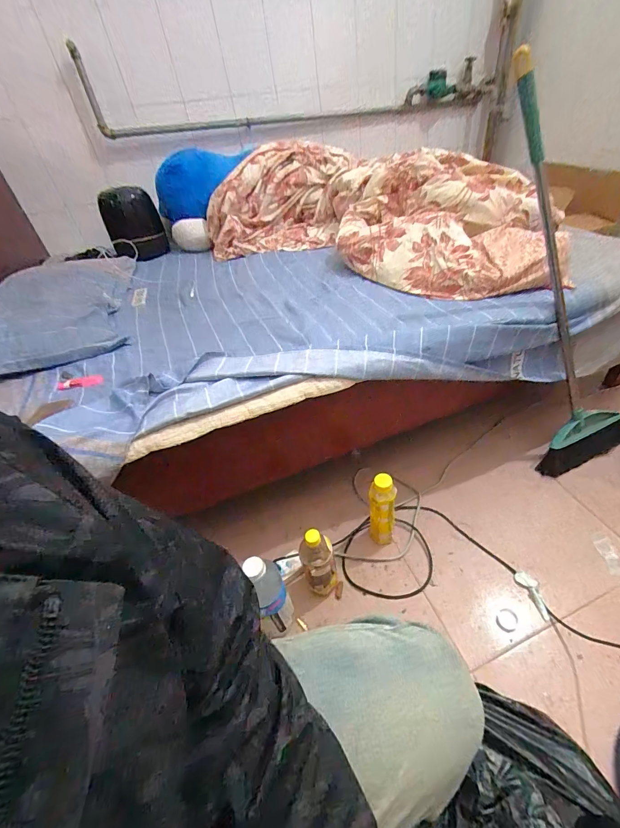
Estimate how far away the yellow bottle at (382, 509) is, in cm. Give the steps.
Edge pixels: (382, 472), (382, 545)
Actual span ~ 17.4 cm
Apparent span = 545 - 472 = 73 px
Focal length ~ 350 px
Depth = focal length * actual span / apparent span = 350 * 17.4 / 73 = 83.4 cm
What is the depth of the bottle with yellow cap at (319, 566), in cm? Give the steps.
Edge pixels: (309, 528), (326, 597)
Actual span ~ 15.5 cm
Apparent span = sqrt((326 - 309)**2 + (597 - 528)**2) = 71 px
Depth = focal length * actual span / apparent span = 350 * 15.5 / 71 = 76.4 cm
